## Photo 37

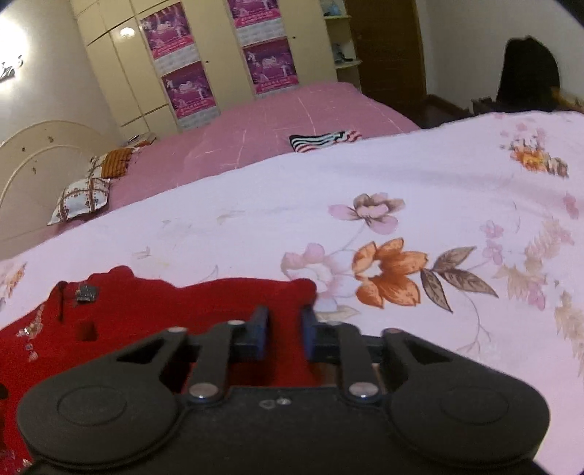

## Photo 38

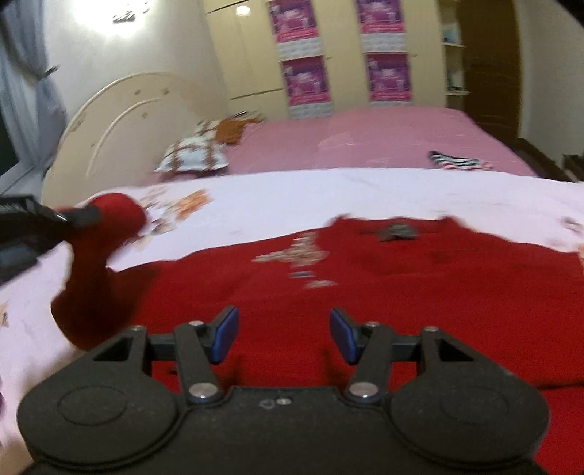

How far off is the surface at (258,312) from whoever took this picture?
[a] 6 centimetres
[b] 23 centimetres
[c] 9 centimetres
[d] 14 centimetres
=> b
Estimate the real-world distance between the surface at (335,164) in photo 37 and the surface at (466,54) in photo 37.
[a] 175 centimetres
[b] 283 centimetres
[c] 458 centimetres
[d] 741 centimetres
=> b
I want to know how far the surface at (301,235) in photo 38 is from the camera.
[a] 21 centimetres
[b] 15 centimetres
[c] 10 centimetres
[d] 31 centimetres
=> d
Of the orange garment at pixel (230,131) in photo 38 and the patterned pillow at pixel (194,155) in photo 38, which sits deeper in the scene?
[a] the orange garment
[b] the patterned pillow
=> a
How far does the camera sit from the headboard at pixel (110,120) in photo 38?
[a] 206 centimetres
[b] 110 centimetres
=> b
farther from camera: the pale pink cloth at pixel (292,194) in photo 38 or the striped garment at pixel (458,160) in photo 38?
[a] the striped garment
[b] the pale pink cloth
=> a
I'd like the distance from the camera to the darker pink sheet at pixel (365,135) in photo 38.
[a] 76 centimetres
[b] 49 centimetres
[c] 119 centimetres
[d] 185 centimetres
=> c
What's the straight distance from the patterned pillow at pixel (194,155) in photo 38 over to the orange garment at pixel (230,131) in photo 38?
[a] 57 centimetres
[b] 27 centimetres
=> a
